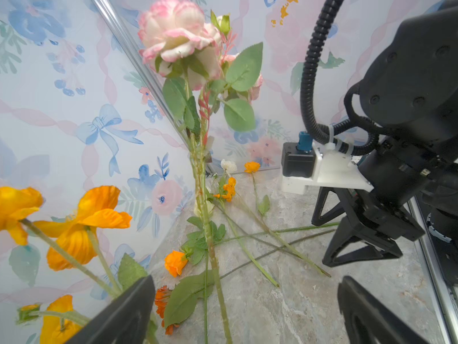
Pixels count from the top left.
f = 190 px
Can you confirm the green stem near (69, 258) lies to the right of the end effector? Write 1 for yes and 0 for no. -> 0
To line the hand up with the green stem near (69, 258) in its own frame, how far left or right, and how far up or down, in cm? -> 14.0 cm to the left; 3.6 cm down.
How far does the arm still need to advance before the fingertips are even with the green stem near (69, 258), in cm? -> 4.6 cm.
